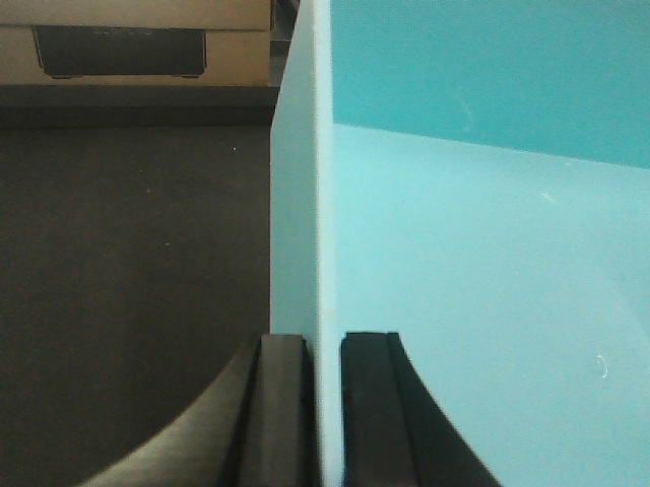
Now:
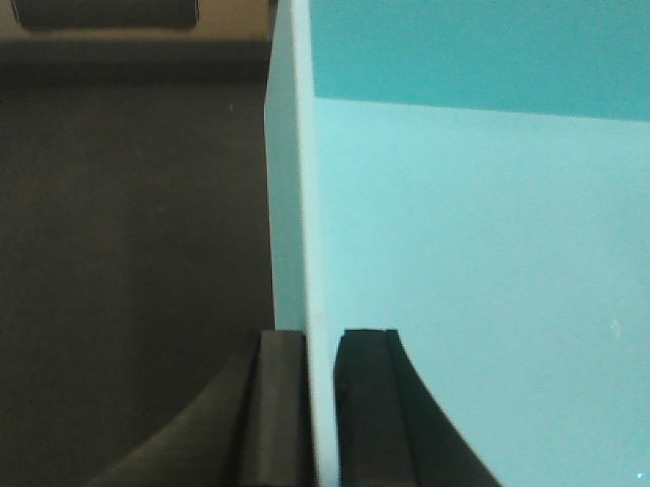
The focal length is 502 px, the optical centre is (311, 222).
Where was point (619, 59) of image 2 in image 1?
[585, 123]
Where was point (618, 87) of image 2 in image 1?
[586, 148]
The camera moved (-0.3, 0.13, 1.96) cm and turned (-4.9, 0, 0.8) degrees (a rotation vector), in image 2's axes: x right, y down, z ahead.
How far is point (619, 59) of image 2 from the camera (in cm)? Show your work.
Same point in image 1: (585, 123)
Lens distortion: small
With the camera's turn undone = (585, 123) rotated by (4.9, 0, -0.8) degrees = (589, 74)
Parallax in x = 589 - 619 = -30 px
Pixels from centre = 589 - 311 = 278 px
Depth = (focal length * move right - pixels from centre * move ahead) / parallax = (502 * (-0.3) - 278 * 1.96) / (-30) = (-150.6 - 544.88) / (-30) = -695.48 / (-30) = 23.2 cm
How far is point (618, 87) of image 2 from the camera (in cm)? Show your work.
Same point in image 1: (586, 148)
Lens distortion: small
With the camera's turn undone = (586, 148) rotated by (4.9, 0, -0.8) degrees = (589, 100)
Parallax in x = 589 - 618 = -29 px
Pixels from centre = 589 - 311 = 278 px
Depth = (focal length * move right - pixels from centre * move ahead) / parallax = (502 * (-0.3) - 278 * 1.96) / (-29) = (-150.6 - 544.88) / (-29) = -695.48 / (-29) = 24.0 cm
